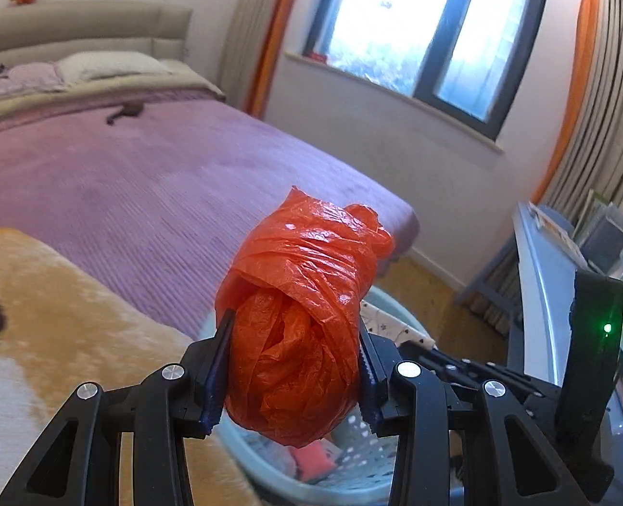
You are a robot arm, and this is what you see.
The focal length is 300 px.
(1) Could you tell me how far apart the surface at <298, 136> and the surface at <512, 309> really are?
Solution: 1.88 m
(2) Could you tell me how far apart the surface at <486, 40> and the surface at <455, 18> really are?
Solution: 0.24 m
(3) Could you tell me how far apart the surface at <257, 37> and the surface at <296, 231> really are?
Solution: 2.36 m
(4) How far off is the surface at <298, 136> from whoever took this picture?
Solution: 2.06 m
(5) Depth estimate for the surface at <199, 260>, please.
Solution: 0.54 m
